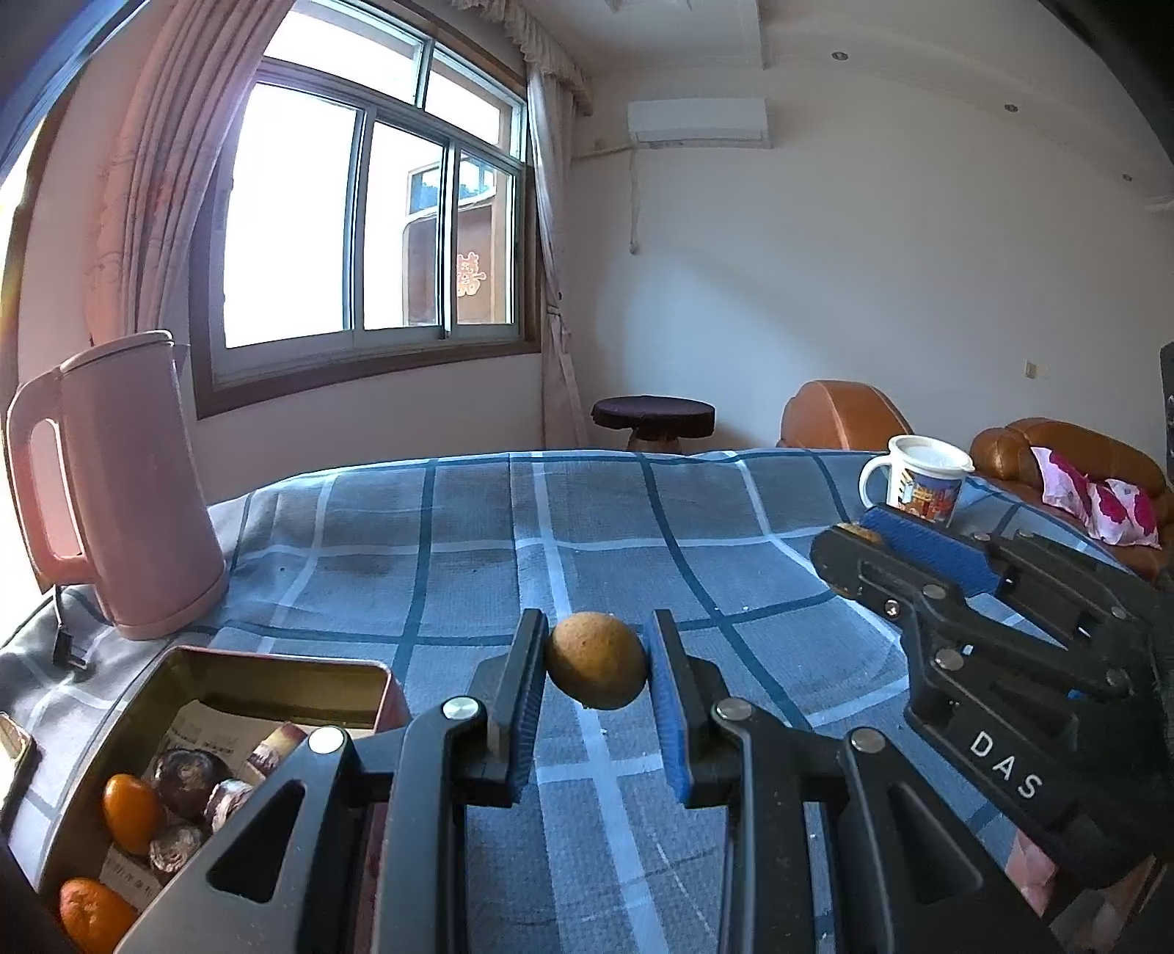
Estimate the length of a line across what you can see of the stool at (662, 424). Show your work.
Physical span ≈ 58.5 cm
Opposite edges: (593, 421), (715, 427)
Span in pixels = √((715 − 593)² + (427 − 421)²) = 122 px
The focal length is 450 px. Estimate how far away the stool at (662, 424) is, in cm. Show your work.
Distance from the camera = focal length × physical span ÷ span in pixels = 450 × 58.5 ÷ 122 = 215.8 cm
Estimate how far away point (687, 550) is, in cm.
37.2
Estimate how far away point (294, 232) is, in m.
0.939
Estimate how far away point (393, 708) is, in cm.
15.7
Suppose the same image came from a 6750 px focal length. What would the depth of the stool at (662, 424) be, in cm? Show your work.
Distance from the camera = focal length × physical span ÷ span in pixels = 6750 × 58.5 ÷ 122 = 3236.7 cm
